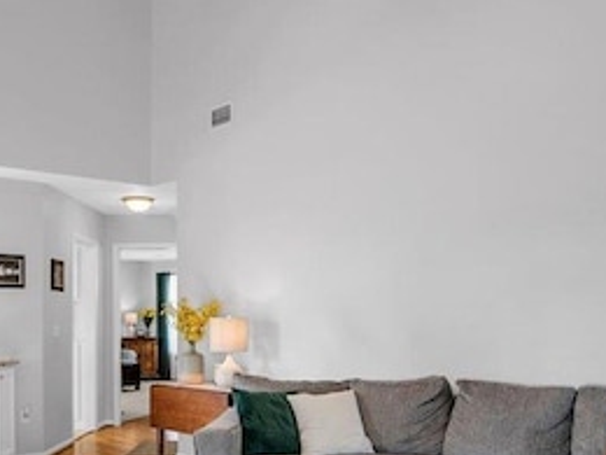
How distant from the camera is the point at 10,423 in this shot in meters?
6.05

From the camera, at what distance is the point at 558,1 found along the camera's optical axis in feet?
13.9

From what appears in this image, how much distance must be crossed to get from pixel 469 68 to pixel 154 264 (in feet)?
33.6

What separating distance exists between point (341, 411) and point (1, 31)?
3962 mm

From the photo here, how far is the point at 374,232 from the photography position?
4982 mm

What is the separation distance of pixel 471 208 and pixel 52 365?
4.13 m

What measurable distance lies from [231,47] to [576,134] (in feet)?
9.50

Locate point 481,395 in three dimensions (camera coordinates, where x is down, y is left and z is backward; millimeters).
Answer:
(877, -920, -3994)

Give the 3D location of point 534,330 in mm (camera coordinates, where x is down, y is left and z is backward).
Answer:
(558, -1229, -4169)

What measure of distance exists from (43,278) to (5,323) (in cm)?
54

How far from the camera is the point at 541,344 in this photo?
413cm

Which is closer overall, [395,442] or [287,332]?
[395,442]

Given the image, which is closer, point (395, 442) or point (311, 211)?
point (395, 442)

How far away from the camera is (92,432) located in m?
7.70

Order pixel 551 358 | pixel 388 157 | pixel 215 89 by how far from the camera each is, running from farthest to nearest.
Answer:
pixel 215 89, pixel 388 157, pixel 551 358

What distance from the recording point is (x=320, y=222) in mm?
5313

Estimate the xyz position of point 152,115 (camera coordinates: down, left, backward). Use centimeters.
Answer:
(-95, 131, -674)

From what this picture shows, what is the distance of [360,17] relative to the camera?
17.1 ft

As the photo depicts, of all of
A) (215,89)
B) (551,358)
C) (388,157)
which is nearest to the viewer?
(551,358)

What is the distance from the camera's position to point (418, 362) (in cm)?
467

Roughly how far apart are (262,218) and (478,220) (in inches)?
70.1

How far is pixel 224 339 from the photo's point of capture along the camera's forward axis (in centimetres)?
540
